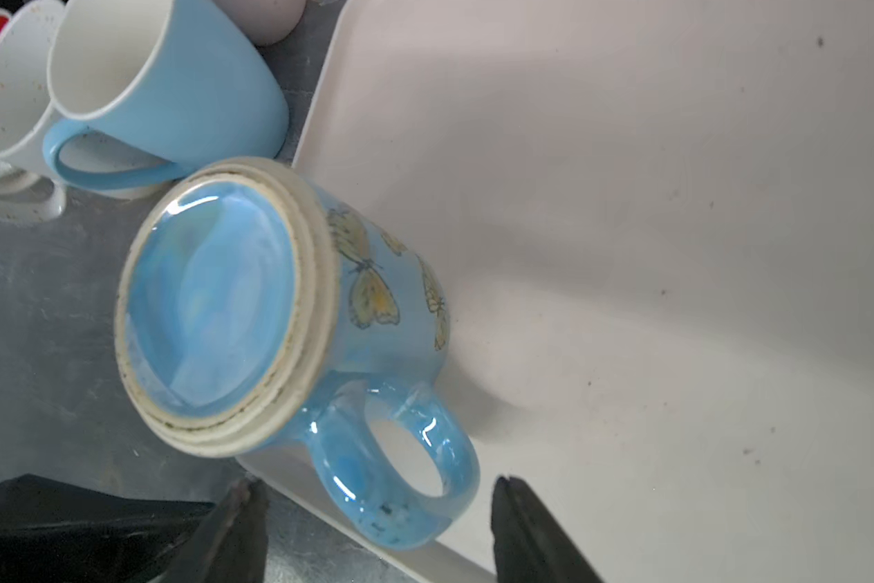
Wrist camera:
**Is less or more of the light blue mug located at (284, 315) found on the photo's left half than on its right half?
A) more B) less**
A

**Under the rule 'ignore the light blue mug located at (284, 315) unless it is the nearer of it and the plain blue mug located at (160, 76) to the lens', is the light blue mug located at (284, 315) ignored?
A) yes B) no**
B

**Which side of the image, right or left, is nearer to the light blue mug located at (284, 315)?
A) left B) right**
A

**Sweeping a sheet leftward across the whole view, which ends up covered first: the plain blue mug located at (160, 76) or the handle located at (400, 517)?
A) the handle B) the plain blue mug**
A

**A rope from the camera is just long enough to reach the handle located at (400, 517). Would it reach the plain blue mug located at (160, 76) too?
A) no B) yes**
A

